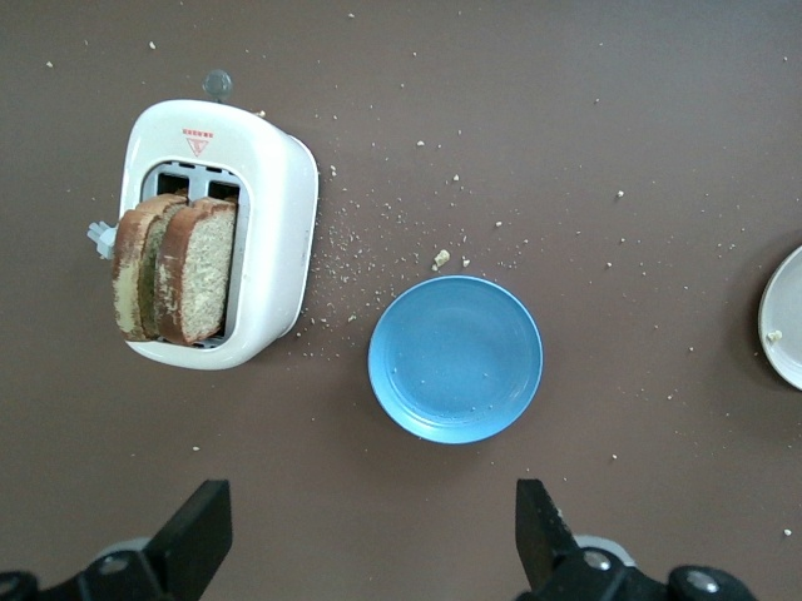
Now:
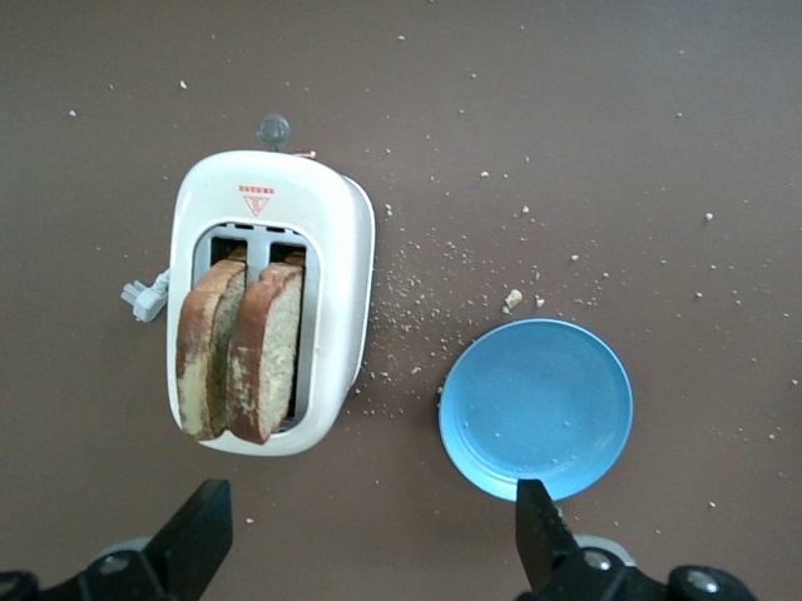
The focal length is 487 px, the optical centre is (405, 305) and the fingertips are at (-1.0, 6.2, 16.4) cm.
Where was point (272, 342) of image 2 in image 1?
[198, 258]
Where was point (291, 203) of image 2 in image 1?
[227, 147]
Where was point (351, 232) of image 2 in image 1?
[281, 176]
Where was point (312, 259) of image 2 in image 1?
[244, 197]
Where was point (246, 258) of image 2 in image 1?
[188, 193]
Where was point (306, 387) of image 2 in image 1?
[234, 309]
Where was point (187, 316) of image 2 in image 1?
[123, 228]
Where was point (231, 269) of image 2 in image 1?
[171, 200]
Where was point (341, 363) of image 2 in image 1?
[268, 292]
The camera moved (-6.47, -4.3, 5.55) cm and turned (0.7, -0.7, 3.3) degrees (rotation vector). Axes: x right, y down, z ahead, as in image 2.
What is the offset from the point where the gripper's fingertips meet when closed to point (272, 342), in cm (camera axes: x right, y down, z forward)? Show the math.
In image 1: (198, 258)
Lens distortion: small
Corrected for the turn = (198, 258) rotated by (-0.7, 0.7, -3.3) degrees = (203, 276)
Disparity in x = 203 − 272 = -69 px
Pixels from centre = 203 − 405 = -202 px
Depth = (focal length × move right − pixels from centre × move ahead) / disparity = (487 × (-6.47) − (-202) × 5.55) / (-69) = (-3150.89 − (-1121.1)) / (-69) = -2029.79 / (-69) = 29.4 cm
Right of the camera = (x − centre x) × depth / focal length = (272 − 405) × 29.4 / 487 = -8.0 cm
Down from the camera = (y − centre y) × depth / focal length = (342 − 305) × 29.4 / 487 = 2.2 cm
Offset = (right, down, depth) − fingertips = (-8.0, 2.2, 29.4) − (-1.0, 6.2, 16.4) = (-7.0, -4.0, 13.0) cm
Would closing now pinch that exact spot? no
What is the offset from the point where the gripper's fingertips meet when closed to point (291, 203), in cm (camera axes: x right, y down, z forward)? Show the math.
In image 1: (227, 147)
Lens distortion: small
Corrected for the turn = (227, 147) rotated by (-0.7, 0.7, -3.3) degrees = (226, 164)
Disparity in x = 226 − 291 = -65 px
Pixels from centre = 226 − 405 = -179 px
Depth = (focal length × move right − pixels from centre × move ahead) / disparity = (487 × (-6.47) − (-179) × 5.55) / (-65) = (-3150.89 − (-993.45)) / (-65) = -2157.44 / (-65) = 33.2 cm
Right of the camera = (x − centre x) × depth / focal length = (291 − 405) × 33.2 / 487 = -7.8 cm
Down from the camera = (y − centre y) × depth / focal length = (203 − 305) × 33.2 / 487 = -7.0 cm
Offset = (right, down, depth) − fingertips = (-7.8, -7.0, 33.2) − (-1.0, 6.2, 16.4) = (-6.8, -13.2, 16.8) cm
Would closing now pinch that exact spot? no
